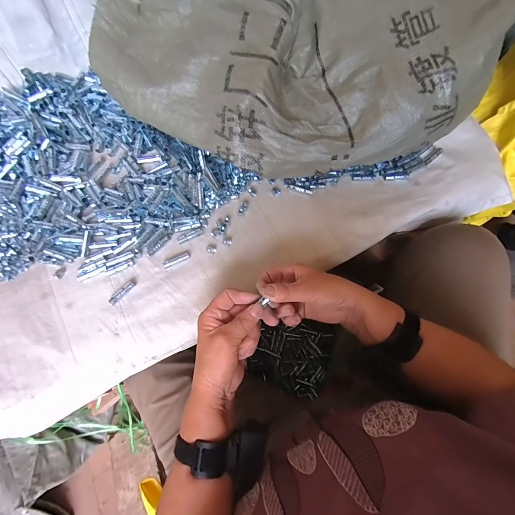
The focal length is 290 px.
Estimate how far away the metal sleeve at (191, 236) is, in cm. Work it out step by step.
Edges: (176, 240), (202, 230)
Actual size ≈ 4.5 cm
Size in pixels = √((202 − 176)² + (240 − 230)²) = 28 px
Depth = focal length × actual size ÷ size in pixels = 290 × 4.5 ÷ 28 = 46.6 cm
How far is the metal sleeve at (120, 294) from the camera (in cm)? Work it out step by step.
Edges: (134, 279), (110, 304)
Actual size ≈ 5.2 cm
Size in pixels = √((134 − 110)² + (304 − 279)²) = 35 px
Depth = focal length × actual size ÷ size in pixels = 290 × 5.2 ÷ 35 = 43.1 cm
